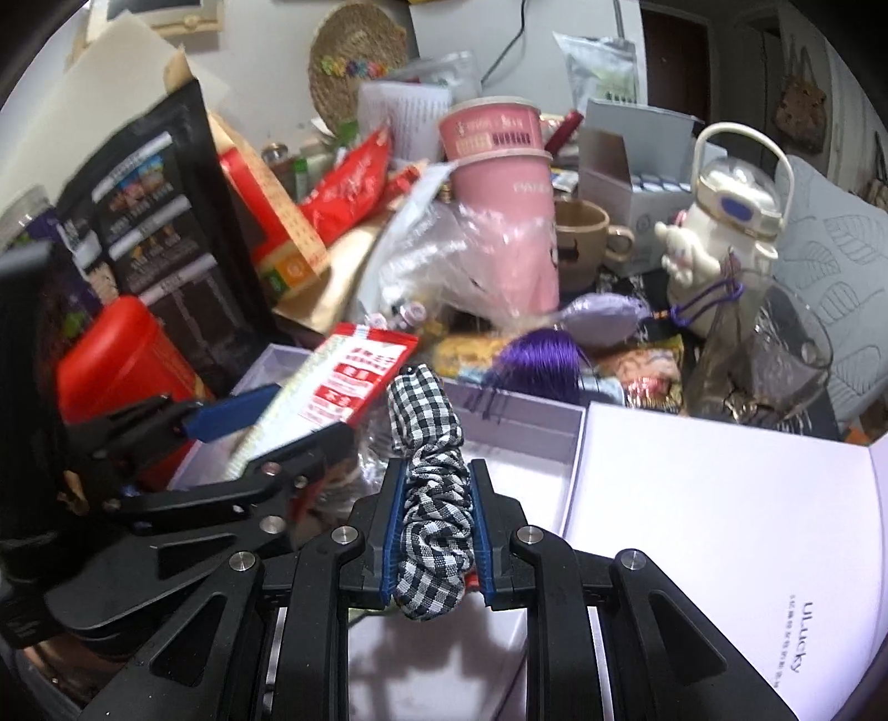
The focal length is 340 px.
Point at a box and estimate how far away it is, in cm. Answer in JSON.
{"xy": [533, 438], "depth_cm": 18.7}
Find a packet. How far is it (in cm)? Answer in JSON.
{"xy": [339, 389], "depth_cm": 16.3}
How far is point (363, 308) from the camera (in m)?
0.240
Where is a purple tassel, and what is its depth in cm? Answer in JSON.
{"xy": [539, 361], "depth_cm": 17.2}
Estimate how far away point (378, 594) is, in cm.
6.2
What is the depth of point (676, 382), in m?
0.186
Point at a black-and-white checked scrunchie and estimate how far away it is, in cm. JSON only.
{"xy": [430, 488], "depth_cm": 10.9}
